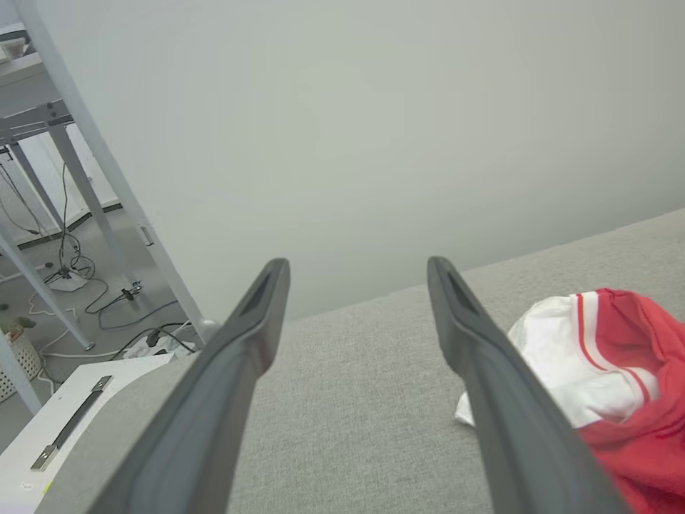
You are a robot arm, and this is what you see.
<question>In this picture, how far from the camera is the spot at pixel column 31, row 415? Roughly is fine. Write numbers in words.</question>
<answer>Ninety-four centimetres.</answer>
<question>Roughly how far is the spot at pixel column 494, row 407 from the spot at pixel column 666, row 230 in the actual scene? Roughly is fine. Write numbers in words.</question>
<answer>Forty-nine centimetres.</answer>
<question>What's the depth of the spot at pixel column 16, row 309 in this frame? Roughly is fine. Write numbers in words.</question>
<answer>One hundred sixty centimetres.</answer>
<question>Work out how far the spot at pixel column 666, row 230 is from the camera's viewpoint. Roughly is fine. Write numbers in words.</question>
<answer>Forty centimetres.</answer>
